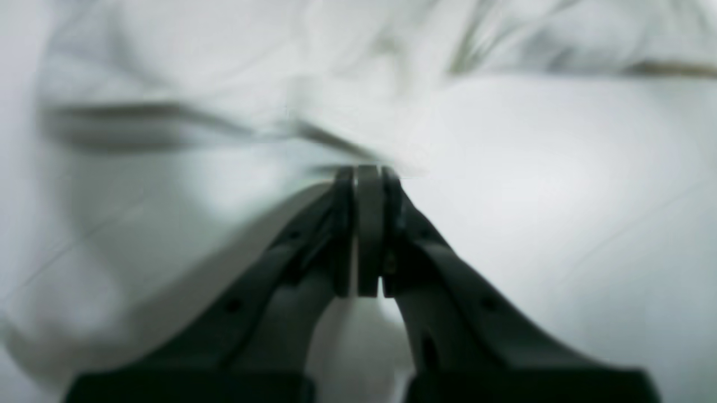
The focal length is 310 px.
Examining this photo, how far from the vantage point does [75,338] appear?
0.335 ft

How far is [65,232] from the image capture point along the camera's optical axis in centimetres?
10.8

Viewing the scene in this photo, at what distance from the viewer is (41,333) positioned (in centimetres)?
10.2

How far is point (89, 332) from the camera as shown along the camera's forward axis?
103 mm

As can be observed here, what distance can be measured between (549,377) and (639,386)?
12 mm

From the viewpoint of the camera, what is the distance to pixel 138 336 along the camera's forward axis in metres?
0.103

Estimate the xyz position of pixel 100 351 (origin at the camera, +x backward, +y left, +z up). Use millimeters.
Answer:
(-102, 90, -50)

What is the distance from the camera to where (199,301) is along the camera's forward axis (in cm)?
10.6

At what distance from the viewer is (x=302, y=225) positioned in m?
0.086

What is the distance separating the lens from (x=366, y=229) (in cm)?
9.3

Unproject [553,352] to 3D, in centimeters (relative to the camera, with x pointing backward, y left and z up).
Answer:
(-5.1, -3.2, -2.5)

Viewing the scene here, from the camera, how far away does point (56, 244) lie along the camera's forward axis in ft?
0.351

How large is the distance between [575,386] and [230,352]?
0.052 m

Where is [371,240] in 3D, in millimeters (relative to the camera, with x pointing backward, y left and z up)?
(-93, -2, -11)
